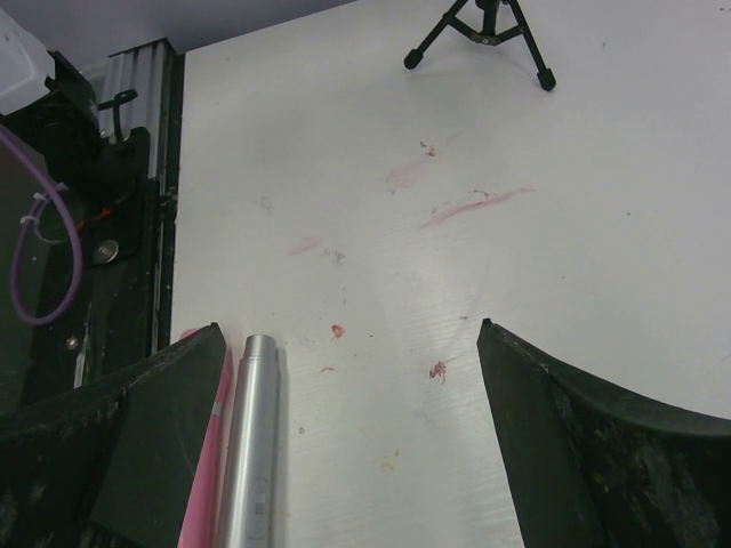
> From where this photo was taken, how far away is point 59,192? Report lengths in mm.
approx. 536 millimeters
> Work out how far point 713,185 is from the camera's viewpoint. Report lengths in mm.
approx. 386 millimeters
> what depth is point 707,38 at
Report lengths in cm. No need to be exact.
approx. 47 centimeters
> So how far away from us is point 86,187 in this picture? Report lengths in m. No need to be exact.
approx. 0.47 meters
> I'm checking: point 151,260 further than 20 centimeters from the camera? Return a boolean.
true
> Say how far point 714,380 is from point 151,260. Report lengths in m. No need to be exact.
approx. 0.50 meters
